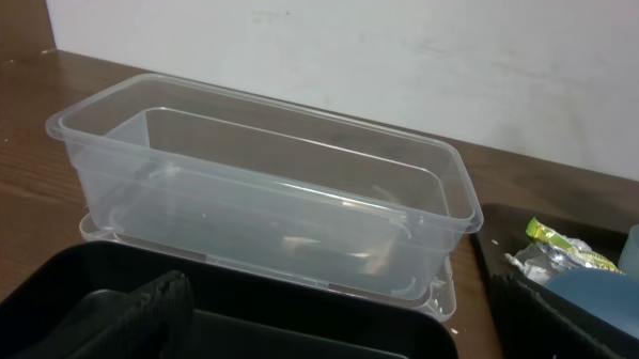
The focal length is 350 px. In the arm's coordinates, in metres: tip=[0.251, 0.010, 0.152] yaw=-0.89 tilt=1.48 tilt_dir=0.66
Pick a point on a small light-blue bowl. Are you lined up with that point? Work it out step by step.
Small light-blue bowl: at (628, 303)
Where the gripper would land, going straight down: below the image
Gap right in the image ≈ 0.286 m
Gap up in the image ≈ 0.130 m
Image right, in the arm's axes = (cos(yaw), sin(yaw)) = (cos(-0.89), sin(-0.89)) = (0.629, -0.777)
Image up, in the arm's axes = (-sin(yaw), cos(yaw)) = (0.777, 0.629)
Move = gap right × image right + gap up × image up = 0.286 × (0.629, -0.777) + 0.130 × (0.777, 0.629) = (0.281, -0.140) m
Target = tip + move = (0.251, 0.010) + (0.281, -0.140) = (0.532, -0.130) m
Distance to move = √(0.281² + (-0.140)²) = 0.314 m
Lined up (within 0.02 m)? 0.314 ≥ 0.02, so no
